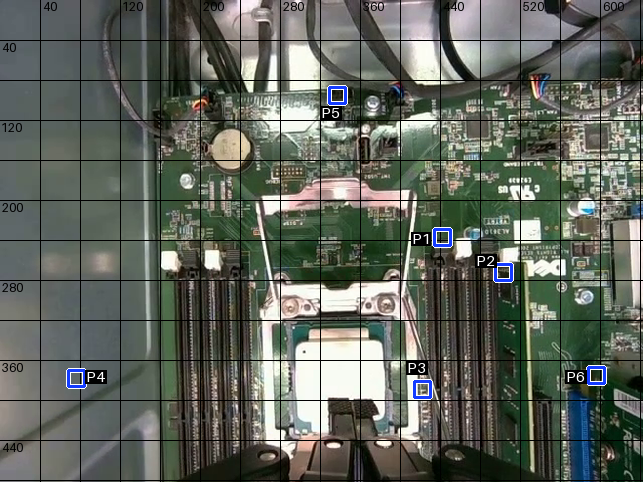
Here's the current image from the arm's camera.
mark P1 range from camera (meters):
0.197
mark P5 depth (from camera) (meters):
0.196
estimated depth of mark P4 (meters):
0.139
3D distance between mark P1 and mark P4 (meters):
0.166
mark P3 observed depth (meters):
0.194
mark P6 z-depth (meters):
0.178
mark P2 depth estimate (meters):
0.183
